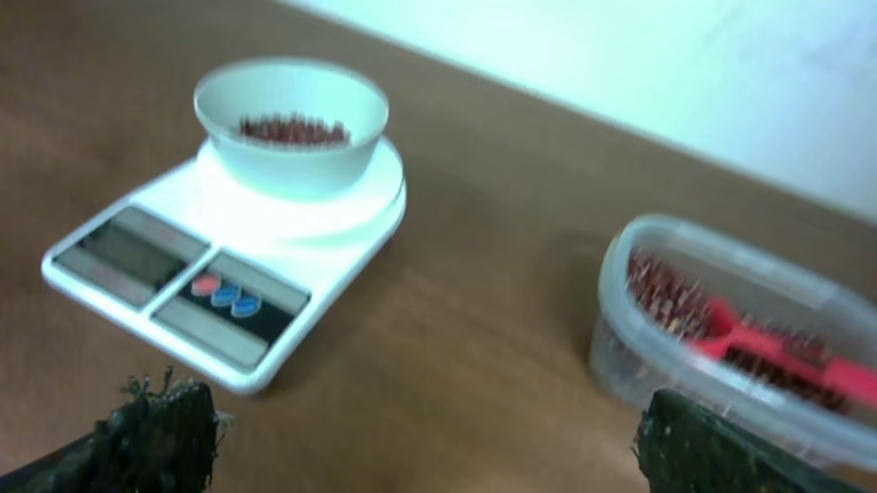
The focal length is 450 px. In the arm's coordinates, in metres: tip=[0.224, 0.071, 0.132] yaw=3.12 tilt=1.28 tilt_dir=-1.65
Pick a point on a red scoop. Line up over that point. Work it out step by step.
Red scoop: pixel (836, 374)
Going straight down, the gripper lands: below the picture
Gap right in the picture ≈ 0.219 m
Gap up in the picture ≈ 0.078 m
Picture right, in the arm's axes = (cos(yaw), sin(yaw)) = (cos(3.12), sin(3.12)) = (-1.000, 0.022)
Picture up, in the arm's axes = (-sin(yaw), cos(yaw)) = (-0.022, -1.000)
Move = gap right · picture right + gap up · picture up = 0.219 · (-1.000, 0.022) + 0.078 · (-0.022, -1.000) = (-0.221, -0.073) m
Target = tip + move = (0.224, 0.071) + (-0.221, -0.073) = (0.003, -0.002) m
Length of the move = √((-0.221)² + (-0.073)²) = 0.233 m
Lined up before moving (within 0.02 m)? 0.233 ≥ 0.02, so no
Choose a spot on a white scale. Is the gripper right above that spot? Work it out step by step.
White scale: pixel (211, 264)
Going straight down, the gripper lands: below the picture
Gap right in the picture ≈ -0.115 m
Gap up in the picture ≈ 0.142 m
Picture right, in the arm's axes = (cos(yaw), sin(yaw)) = (cos(3.12), sin(3.12)) = (-1.000, 0.022)
Picture up, in the arm's axes = (-sin(yaw), cos(yaw)) = (-0.022, -1.000)
Move = gap right · picture right + gap up · picture up = -0.115 · (-1.000, 0.022) + 0.142 · (-0.022, -1.000) = (0.112, -0.145) m
Target = tip + move = (0.224, 0.071) + (0.112, -0.145) = (0.336, -0.074) m
Length of the move = √(0.112² + (-0.145)²) = 0.183 m
Lined up (within 0.02 m)? 0.183 ≥ 0.02, so no
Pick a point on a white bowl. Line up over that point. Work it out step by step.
White bowl: pixel (256, 88)
Going straight down, the gripper lands: below the picture
Gap right in the picture ≈ -0.122 m
Gap up in the picture ≈ 0.267 m
Picture right, in the arm's axes = (cos(yaw), sin(yaw)) = (cos(3.12), sin(3.12)) = (-1.000, 0.022)
Picture up, in the arm's axes = (-sin(yaw), cos(yaw)) = (-0.022, -1.000)
Move = gap right · picture right + gap up · picture up = -0.122 · (-1.000, 0.022) + 0.267 · (-0.022, -1.000) = (0.116, -0.270) m
Target = tip + move = (0.224, 0.071) + (0.116, -0.270) = (0.340, -0.199) m
Length of the move = √(0.116² + (-0.270)²) = 0.294 m
Lined up before moving (within 0.02 m)? 0.294 ≥ 0.02, so no
